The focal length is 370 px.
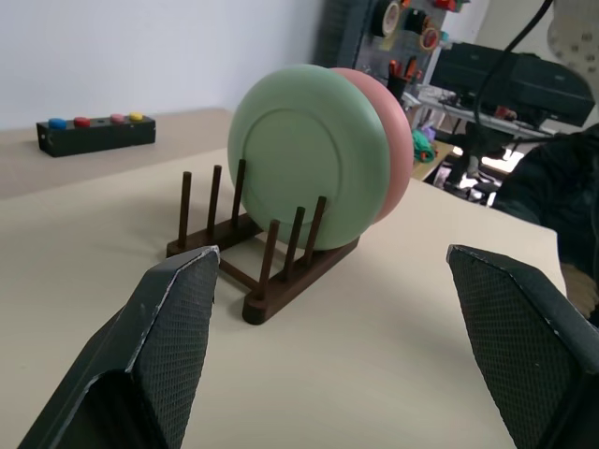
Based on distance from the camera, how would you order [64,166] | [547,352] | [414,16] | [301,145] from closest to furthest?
[547,352] → [301,145] → [64,166] → [414,16]

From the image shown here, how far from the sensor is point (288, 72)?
1.126 ft

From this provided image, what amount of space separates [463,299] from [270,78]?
0.315 m

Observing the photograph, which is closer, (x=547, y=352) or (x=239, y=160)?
(x=547, y=352)

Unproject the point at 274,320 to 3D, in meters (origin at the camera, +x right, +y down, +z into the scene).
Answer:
(-0.022, 0.081, 0.320)

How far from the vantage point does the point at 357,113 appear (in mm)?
317

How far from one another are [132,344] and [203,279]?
0.032m

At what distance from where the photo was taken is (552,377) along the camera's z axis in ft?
0.205

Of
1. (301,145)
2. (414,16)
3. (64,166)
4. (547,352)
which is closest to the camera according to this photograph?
(547,352)

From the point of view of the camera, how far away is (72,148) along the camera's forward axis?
20.95 inches

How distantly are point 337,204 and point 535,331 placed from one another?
0.287 metres

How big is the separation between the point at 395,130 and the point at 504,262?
0.315 metres

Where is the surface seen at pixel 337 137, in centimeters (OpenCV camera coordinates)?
(3.3, -8.0, 32.7)

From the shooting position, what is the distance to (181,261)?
8.3cm

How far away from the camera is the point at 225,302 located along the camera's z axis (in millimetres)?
326

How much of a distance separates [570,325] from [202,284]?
76 mm

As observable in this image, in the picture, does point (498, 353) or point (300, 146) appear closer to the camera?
point (498, 353)

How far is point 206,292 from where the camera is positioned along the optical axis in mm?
93

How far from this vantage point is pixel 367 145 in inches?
12.61

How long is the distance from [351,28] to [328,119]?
34.44 inches

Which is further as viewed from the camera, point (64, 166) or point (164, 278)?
point (64, 166)

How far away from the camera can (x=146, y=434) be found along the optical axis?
0.202 feet

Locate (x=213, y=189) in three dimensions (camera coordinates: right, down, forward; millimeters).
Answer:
(-87, -38, 373)
